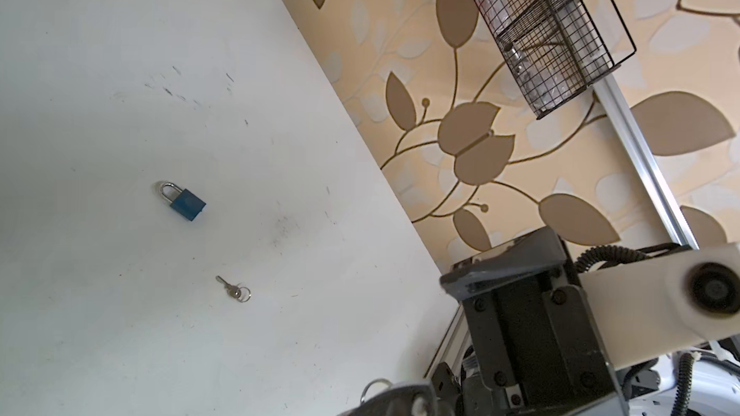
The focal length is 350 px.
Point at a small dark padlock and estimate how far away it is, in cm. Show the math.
Position in the image: (187, 204)
Edge pixels: (160, 185), (198, 212)
Size in pixels = √((198 − 160)² + (212 − 185)²) = 47 px
Real size ≈ 4.6 cm
Distance = focal length × real size ÷ size in pixels = 350 × 4.6 ÷ 47 = 34.3 cm
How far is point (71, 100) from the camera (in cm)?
32.7
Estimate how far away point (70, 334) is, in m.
0.265
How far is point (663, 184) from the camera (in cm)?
56.8
